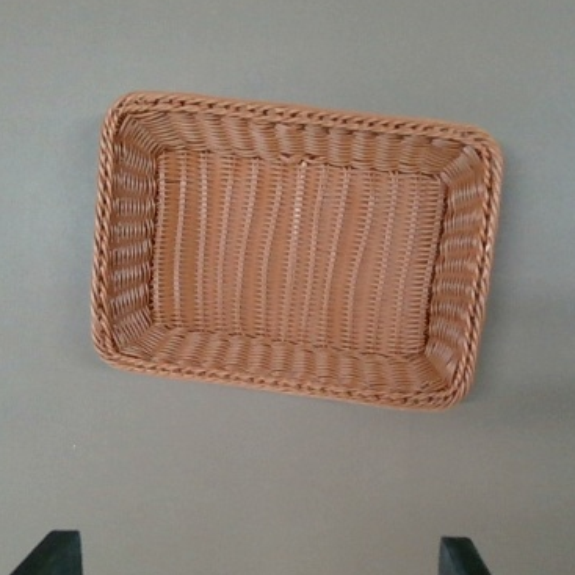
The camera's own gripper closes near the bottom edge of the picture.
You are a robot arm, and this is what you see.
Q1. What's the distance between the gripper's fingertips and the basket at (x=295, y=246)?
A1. About 44.6cm.

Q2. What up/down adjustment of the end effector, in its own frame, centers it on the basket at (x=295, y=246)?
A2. 11.5cm up.

